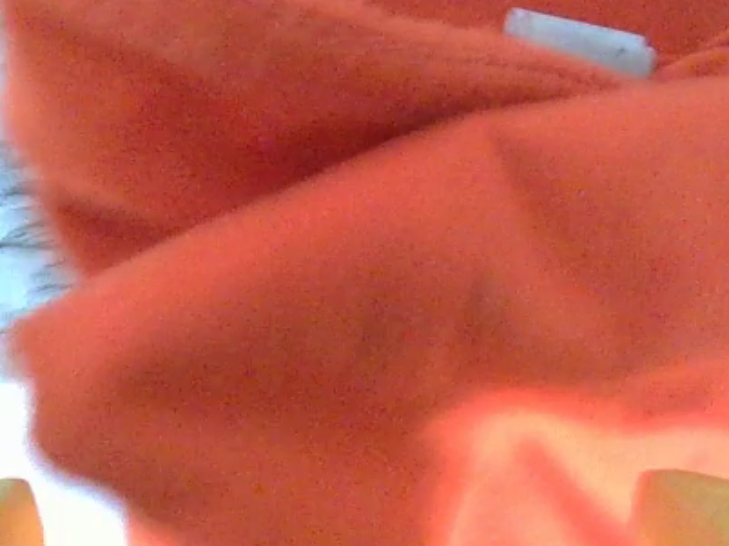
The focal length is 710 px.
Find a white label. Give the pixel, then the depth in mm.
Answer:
[577, 42], 120 mm

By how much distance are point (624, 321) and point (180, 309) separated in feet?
0.198

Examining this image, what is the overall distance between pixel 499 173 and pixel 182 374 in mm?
49

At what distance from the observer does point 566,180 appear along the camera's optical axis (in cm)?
9.6

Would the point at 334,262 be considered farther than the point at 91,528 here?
No

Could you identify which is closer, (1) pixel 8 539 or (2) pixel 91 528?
(1) pixel 8 539

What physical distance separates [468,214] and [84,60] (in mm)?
56

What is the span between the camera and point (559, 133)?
0.096 metres

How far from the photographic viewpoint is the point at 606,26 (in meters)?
0.124

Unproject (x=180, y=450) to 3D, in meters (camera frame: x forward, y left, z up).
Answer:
(0.088, 0.023, -0.022)

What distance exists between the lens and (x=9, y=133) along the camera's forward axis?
100 millimetres

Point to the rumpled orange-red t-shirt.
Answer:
(436, 331)

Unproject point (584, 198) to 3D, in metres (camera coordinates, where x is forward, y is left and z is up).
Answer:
(0.096, -0.029, 0.010)

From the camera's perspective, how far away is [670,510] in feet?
0.291

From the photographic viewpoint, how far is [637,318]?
10.0 centimetres

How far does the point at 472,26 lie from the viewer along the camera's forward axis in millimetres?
117

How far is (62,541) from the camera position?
0.116 meters
